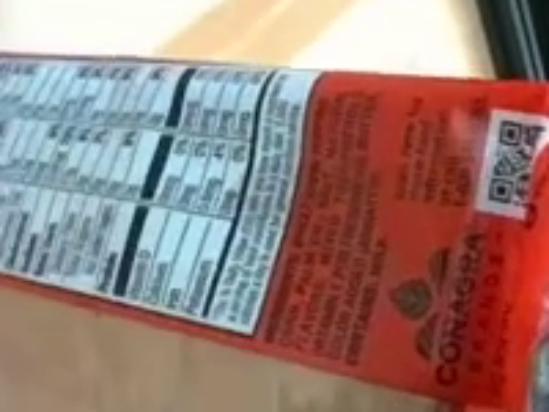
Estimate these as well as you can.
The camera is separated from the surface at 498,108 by 0.124 m.
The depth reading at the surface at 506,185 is 0.119 m.
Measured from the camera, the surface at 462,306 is 0.117 m away.
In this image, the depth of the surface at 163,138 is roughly 0.159 m.
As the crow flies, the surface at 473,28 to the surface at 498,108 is 0.376 m.
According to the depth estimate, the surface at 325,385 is 0.128 m from the camera.
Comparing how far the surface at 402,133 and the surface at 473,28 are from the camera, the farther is the surface at 473,28.
